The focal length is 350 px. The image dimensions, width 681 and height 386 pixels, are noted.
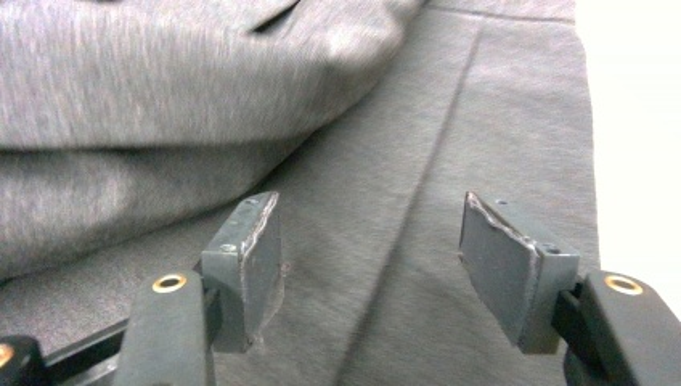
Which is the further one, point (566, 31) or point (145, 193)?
point (566, 31)

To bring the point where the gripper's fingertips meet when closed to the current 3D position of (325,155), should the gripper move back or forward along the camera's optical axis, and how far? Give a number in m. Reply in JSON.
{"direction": "forward", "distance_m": 0.030}

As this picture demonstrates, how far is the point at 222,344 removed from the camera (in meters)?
0.063

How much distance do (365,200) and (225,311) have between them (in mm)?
78

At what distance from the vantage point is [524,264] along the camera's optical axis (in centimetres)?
6.9

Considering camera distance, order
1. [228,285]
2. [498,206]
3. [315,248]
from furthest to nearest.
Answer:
[315,248] → [498,206] → [228,285]

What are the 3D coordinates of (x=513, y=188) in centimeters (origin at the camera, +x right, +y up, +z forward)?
(6.6, 0.1, 13.2)

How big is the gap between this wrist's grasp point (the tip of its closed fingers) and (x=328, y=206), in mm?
22

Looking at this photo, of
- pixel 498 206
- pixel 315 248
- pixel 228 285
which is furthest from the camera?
pixel 315 248

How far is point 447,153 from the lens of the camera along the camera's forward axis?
14.2 cm

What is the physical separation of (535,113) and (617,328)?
0.118 metres

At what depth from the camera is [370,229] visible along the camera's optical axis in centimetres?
12.6

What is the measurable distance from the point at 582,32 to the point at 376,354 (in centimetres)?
19.1

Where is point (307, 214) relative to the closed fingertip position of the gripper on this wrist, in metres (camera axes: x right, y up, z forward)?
(-0.021, -0.002, 0.017)

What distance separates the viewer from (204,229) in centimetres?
12.0

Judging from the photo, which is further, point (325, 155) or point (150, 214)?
point (325, 155)

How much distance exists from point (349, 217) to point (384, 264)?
0.069 ft

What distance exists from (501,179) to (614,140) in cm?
5.8

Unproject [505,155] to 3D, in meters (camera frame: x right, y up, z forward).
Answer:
(0.066, 0.015, 0.140)

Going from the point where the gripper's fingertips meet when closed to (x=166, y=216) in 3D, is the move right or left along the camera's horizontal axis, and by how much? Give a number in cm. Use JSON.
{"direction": "left", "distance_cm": 6.1}

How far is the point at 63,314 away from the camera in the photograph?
0.371ft

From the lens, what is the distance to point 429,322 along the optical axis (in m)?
0.110

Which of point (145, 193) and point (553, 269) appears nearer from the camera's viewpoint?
point (553, 269)

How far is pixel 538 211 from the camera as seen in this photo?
128mm

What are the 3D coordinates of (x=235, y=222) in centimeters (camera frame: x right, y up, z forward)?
(-2.2, -0.6, 7.4)

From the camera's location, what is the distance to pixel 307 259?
120mm

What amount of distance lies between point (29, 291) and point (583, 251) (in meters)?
0.193
